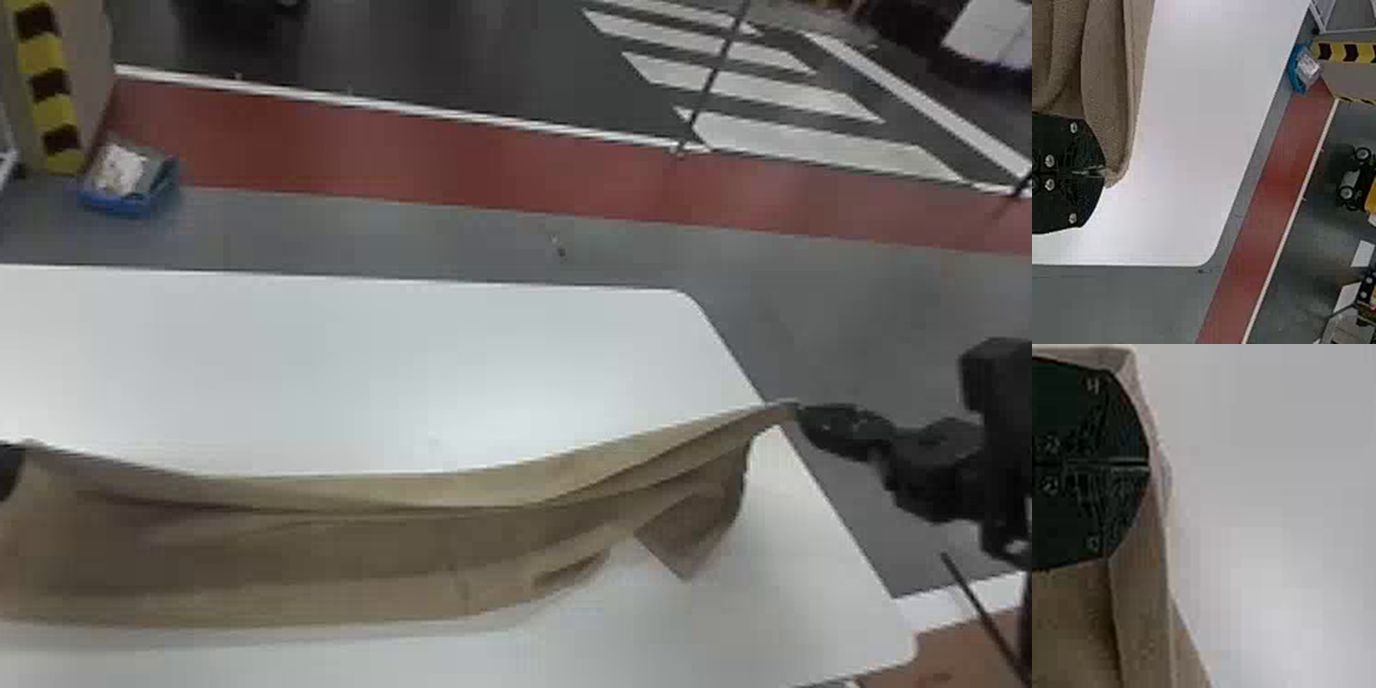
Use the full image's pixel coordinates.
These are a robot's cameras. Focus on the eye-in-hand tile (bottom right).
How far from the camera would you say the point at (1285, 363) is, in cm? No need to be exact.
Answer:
41 centimetres
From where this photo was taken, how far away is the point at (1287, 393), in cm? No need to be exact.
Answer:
41 centimetres
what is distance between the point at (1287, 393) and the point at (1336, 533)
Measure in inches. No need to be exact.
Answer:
5 inches
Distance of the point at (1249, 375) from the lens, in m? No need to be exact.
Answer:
0.39 metres
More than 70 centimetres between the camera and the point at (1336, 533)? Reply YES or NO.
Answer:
NO
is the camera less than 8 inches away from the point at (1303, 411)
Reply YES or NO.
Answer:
NO
